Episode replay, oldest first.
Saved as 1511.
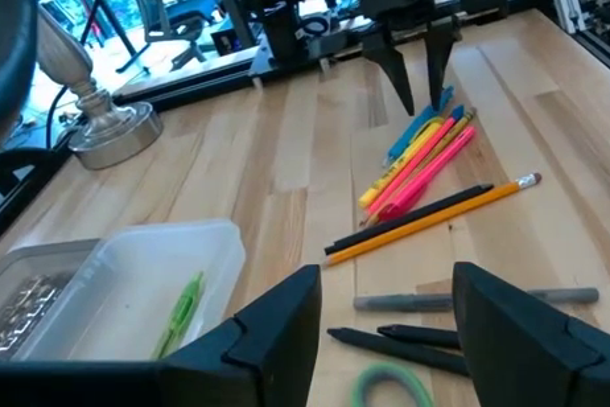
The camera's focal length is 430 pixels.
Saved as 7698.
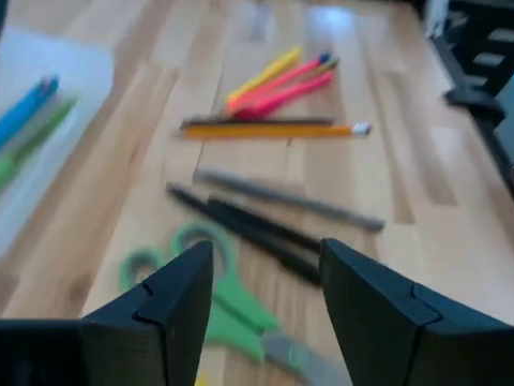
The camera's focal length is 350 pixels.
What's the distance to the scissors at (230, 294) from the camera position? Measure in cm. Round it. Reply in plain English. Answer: I'd estimate 21 centimetres.
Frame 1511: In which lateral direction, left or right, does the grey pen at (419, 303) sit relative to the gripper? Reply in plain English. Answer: Right.
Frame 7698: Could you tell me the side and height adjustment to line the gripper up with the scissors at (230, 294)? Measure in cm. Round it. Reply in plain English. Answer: Move 1 centimetre left and 7 centimetres down to align with the scissors at (230, 294).
